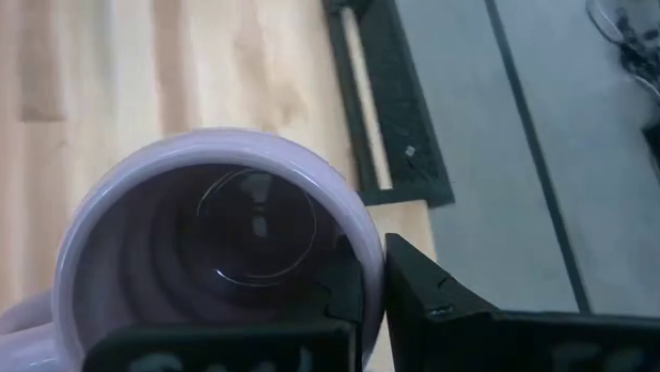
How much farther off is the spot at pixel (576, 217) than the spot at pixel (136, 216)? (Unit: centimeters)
164.5
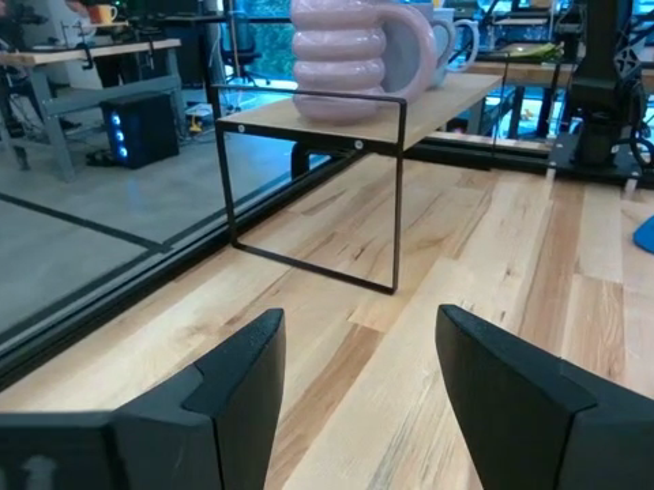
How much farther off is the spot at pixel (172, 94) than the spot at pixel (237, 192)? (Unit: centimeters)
56.0
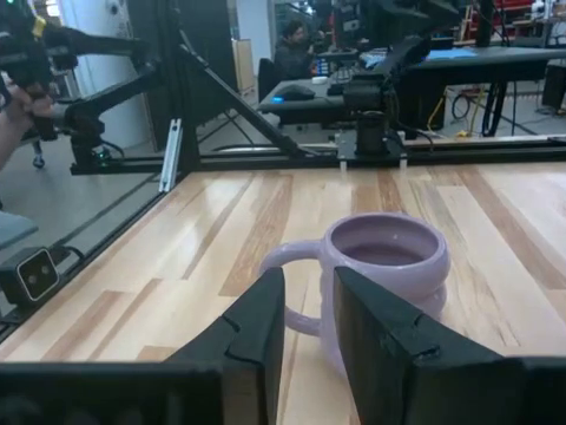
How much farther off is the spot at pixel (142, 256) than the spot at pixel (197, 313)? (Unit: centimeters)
10.8
